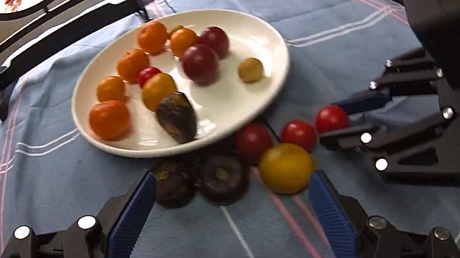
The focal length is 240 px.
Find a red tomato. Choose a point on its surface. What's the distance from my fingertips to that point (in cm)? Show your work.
Where the fingertips would meet: at (231, 174), depth ≈ 13.1 cm
Red tomato: at (298, 131), depth ≈ 19.0 cm
Ahead = object depth − fingertip depth = 19.0 − 13.1 = 5.9 cm
Right of the fingertips ≈ 5.3 cm
Down from the fingertips ≈ -1.8 cm
Straight-line distance = √(ahead² + right² + down²) = √(5.9² + 5.3² + (-1.8)²) = 8.1 cm
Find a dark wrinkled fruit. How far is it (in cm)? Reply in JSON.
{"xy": [176, 117], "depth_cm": 18.6}
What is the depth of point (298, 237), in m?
0.15
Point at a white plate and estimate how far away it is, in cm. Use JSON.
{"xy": [225, 105], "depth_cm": 24.2}
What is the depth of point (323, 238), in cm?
14.9
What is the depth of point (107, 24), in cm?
39.6
